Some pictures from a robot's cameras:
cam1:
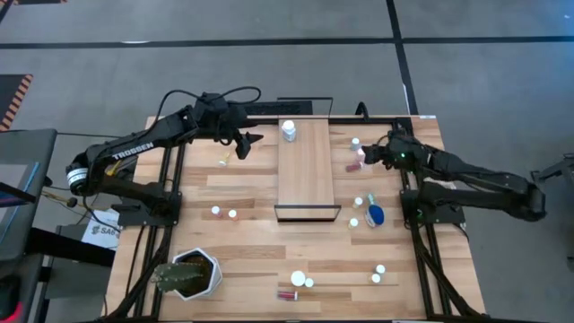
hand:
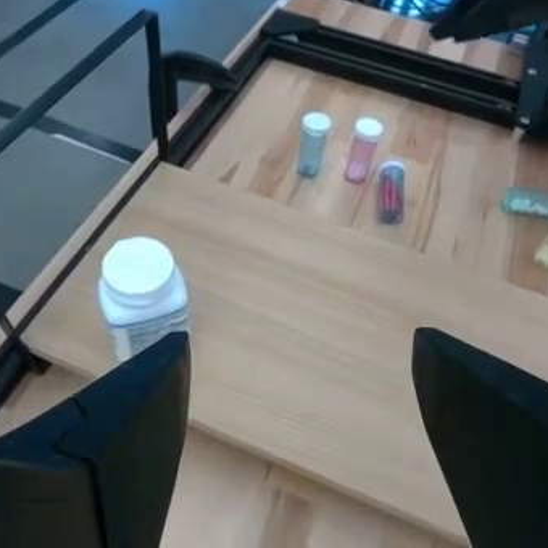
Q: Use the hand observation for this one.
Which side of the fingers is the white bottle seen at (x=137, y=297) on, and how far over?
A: Taken left-right from the claw, the white bottle seen at (x=137, y=297) is located 7.2 centimeters left.
